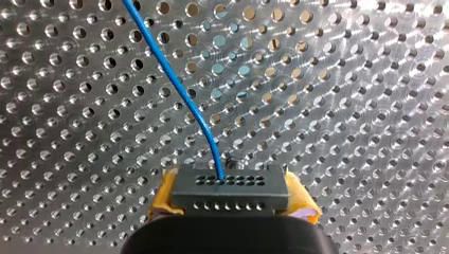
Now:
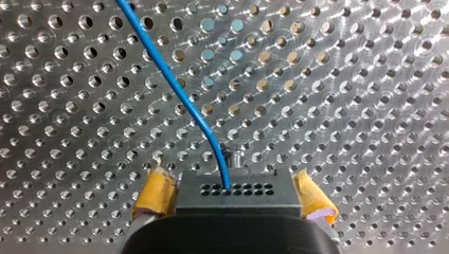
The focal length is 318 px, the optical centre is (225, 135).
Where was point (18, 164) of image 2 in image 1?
[32, 165]
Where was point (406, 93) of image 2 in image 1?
[401, 111]
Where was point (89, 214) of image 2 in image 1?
[96, 217]
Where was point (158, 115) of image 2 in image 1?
[168, 123]
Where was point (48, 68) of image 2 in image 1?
[68, 75]
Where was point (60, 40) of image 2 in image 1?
[83, 50]
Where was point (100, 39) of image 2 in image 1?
[119, 51]
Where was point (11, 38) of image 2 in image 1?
[37, 46]
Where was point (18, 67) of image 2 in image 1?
[41, 73]
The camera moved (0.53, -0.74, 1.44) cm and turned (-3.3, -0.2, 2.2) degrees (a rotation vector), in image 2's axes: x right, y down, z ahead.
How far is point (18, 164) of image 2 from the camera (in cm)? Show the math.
Match in image 1: (32, 165)
Lens distortion: small
Corrected for the turn = (32, 165) rotated by (3.3, 0.2, -2.2) degrees = (35, 154)
Shift in x = 35 − 18 = 17 px
Pixels from centre = 35 − 225 = -190 px
Depth = (focal length × move right − pixels from centre × move ahead) ÷ shift = (318 × 0.53 − (-190) × 1.44) ÷ 17 = (168.54 − (-273.6)) ÷ 17 = 442.14 ÷ 17 = 26.0 cm
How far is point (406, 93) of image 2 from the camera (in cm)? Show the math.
Match in image 1: (401, 111)
Lens distortion: small
Corrected for the turn = (401, 111) rotated by (3.3, 0.2, -2.2) degrees = (402, 86)
Shift in y = 86 − 93 = -7 px, too small to triangulate
Depth ≈ 23.6 cm
